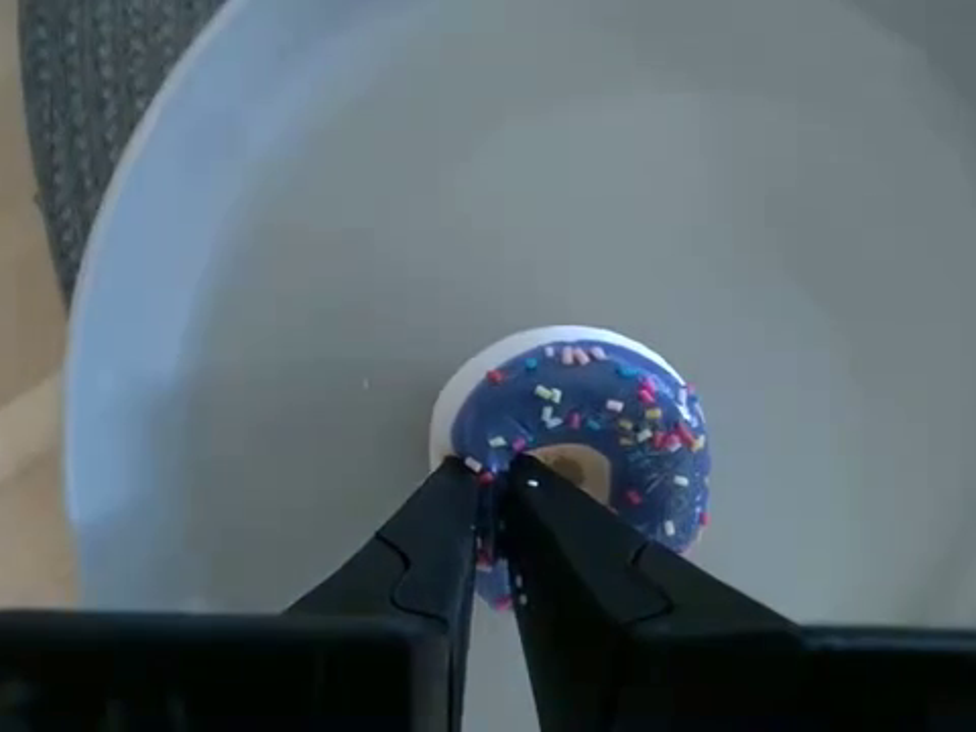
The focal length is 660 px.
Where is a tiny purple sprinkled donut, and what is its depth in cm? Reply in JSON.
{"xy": [590, 438], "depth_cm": 10.6}
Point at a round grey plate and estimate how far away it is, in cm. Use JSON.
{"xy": [265, 306], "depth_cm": 11.6}
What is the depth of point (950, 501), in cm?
14.2
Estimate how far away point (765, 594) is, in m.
0.137
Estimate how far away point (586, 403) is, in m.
0.106
